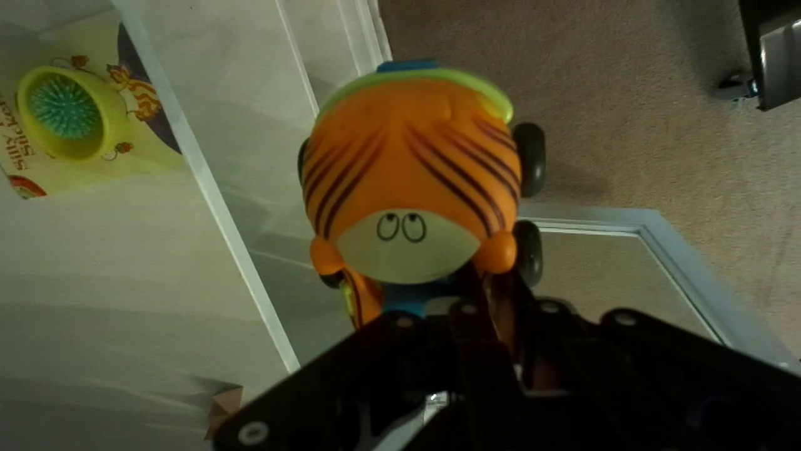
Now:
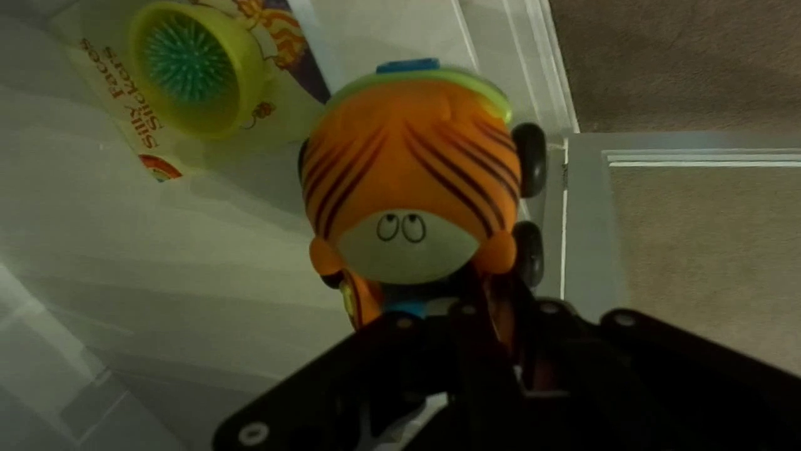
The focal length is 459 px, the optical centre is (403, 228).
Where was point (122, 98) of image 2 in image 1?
[2, 128]
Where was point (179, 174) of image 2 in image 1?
[44, 193]
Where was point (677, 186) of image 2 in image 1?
hidden
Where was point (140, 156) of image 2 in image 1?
[9, 176]
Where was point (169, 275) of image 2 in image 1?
[19, 286]
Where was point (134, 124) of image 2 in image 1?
[8, 150]
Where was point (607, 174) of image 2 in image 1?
hidden
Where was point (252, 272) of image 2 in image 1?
[102, 281]
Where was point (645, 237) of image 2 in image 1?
hidden
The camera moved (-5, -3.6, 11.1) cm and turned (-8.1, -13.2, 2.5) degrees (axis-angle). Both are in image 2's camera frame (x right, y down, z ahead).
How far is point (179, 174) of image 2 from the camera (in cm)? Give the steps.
Match in image 1: (44, 193)
Lens distortion: small
Without the rotation = (44, 193) rotated by (8.1, 13.2, -2.5) degrees = (184, 147)
Shift in y = 147 - 174 = -27 px
Pixels from centre = 147 - 228 = -81 px
Depth = (focal length × move down - pixels from centre × move ahead) / shift = (459 × (-3.6) - (-81) × 11.1) / (-27) = (-1652.4 - (-899.1)) / (-27) = -753.3 / (-27) = 27.9 cm
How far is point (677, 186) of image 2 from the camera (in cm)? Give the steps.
Match in image 1: hidden, so can't triangulate
Estimated depth ≈ 87.8 cm
